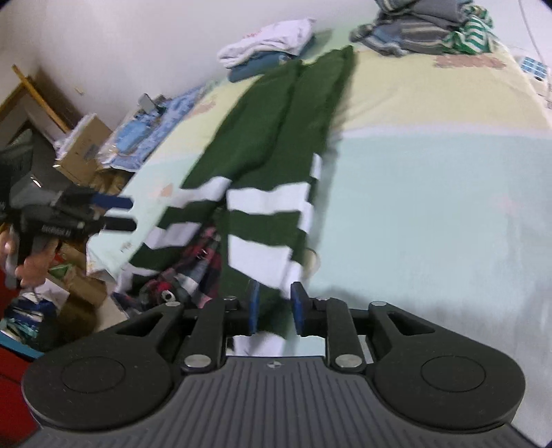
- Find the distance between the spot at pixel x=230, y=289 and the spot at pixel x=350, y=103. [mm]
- Around 278 millimetres
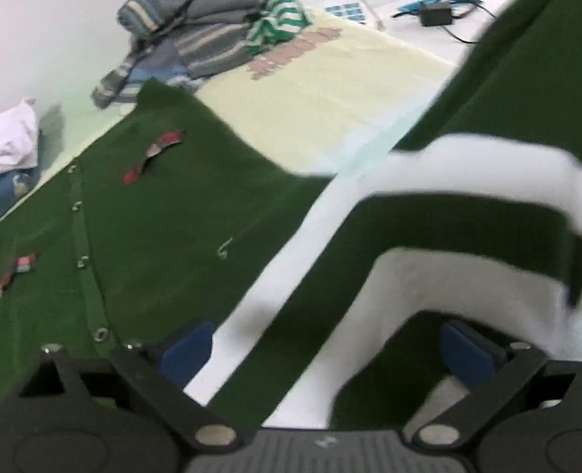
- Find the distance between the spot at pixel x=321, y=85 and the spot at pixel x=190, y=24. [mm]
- Around 240 millimetres
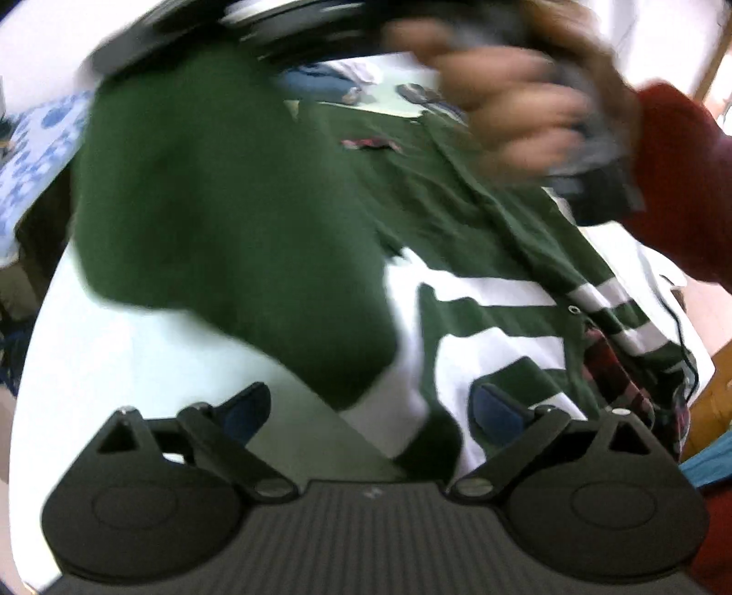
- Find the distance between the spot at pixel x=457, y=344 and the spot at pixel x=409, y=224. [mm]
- Around 117 millimetres
